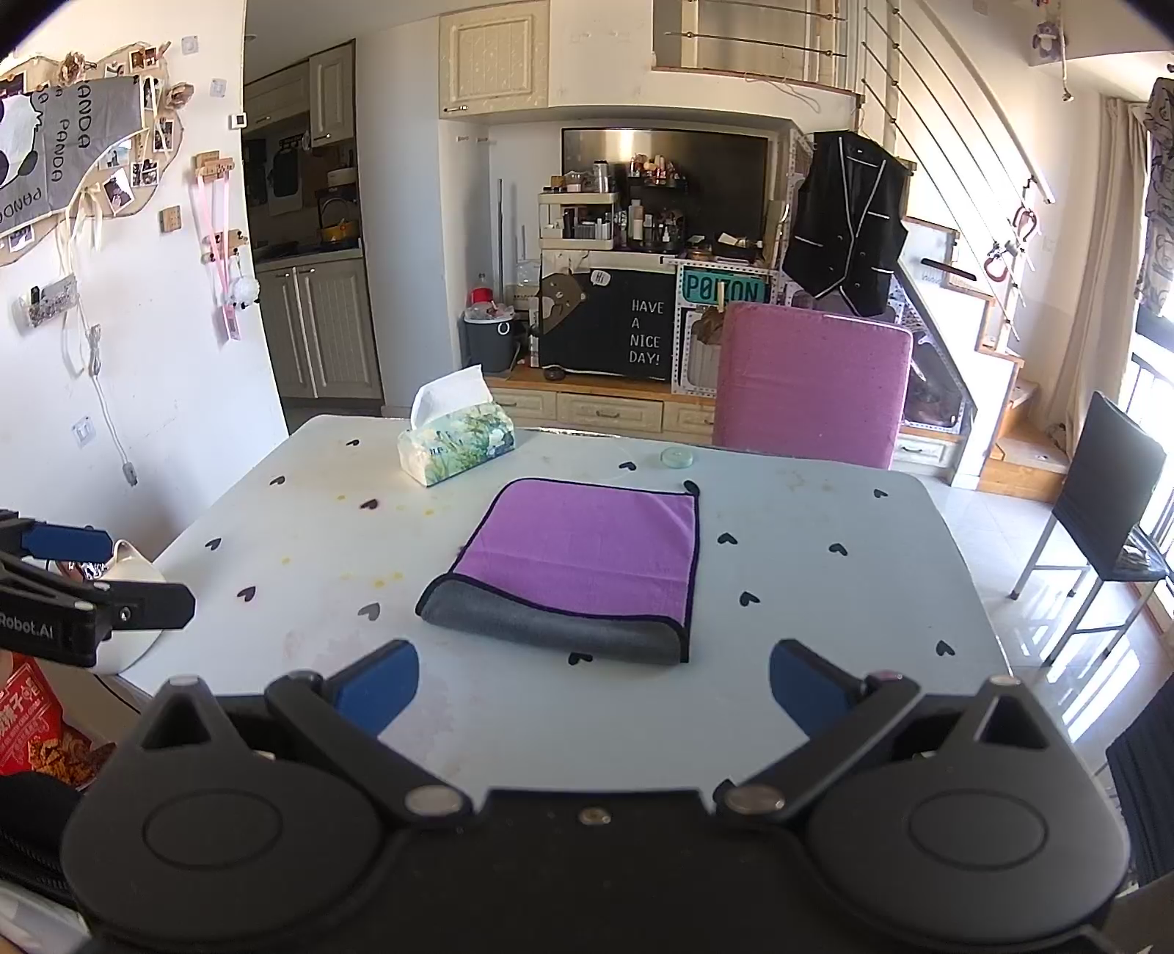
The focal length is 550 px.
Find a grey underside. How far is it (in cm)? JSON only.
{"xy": [458, 604], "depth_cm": 58.0}
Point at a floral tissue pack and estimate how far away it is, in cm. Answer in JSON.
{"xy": [462, 428], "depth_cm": 83.0}
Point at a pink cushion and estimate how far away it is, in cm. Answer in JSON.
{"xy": [805, 382], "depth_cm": 193.4}
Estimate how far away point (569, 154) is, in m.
2.188
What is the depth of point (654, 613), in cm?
60.7
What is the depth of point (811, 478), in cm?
85.5
